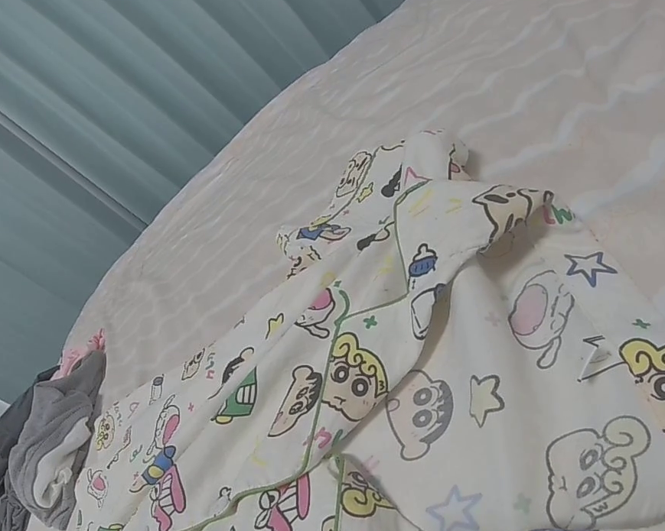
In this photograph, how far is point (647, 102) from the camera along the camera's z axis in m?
0.223

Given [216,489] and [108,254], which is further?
[108,254]

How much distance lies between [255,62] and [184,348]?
1255mm

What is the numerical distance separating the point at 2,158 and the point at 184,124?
0.763 m

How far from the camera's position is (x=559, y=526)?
0.325ft

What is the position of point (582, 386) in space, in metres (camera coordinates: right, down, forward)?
(0.098, 0.042, 0.134)

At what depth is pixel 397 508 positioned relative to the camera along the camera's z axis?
15.6 centimetres

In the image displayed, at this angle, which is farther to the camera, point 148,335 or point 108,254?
point 108,254

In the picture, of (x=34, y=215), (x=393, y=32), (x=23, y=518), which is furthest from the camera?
(x=34, y=215)

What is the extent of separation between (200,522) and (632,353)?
10.48 inches

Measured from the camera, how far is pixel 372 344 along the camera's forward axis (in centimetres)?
20.8

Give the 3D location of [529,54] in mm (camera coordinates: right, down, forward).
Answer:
(194, -224, 375)

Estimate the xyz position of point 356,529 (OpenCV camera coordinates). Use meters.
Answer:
(0.011, 0.110, 0.142)

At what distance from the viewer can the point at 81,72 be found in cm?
127.7

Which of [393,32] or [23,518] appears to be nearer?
[23,518]

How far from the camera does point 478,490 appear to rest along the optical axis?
0.134 metres

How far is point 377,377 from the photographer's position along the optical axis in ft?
0.652

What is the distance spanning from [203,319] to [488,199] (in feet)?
1.143

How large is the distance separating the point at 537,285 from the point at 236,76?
1.457m

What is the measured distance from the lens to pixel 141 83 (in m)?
1.344

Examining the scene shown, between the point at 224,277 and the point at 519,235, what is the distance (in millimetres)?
365

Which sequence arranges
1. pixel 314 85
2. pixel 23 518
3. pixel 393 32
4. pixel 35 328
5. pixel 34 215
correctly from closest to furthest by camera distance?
1. pixel 23 518
2. pixel 393 32
3. pixel 314 85
4. pixel 34 215
5. pixel 35 328

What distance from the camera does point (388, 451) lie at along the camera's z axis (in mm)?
180
